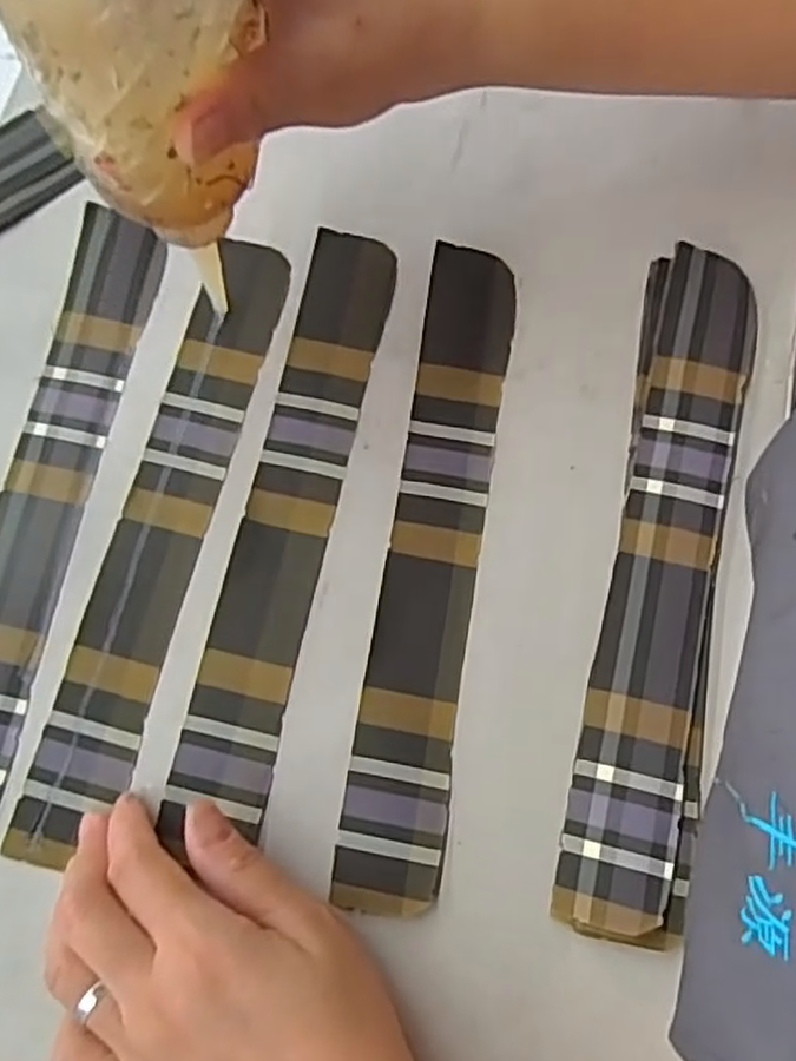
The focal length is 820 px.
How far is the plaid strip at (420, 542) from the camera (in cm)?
31.5
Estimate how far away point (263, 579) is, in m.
0.323
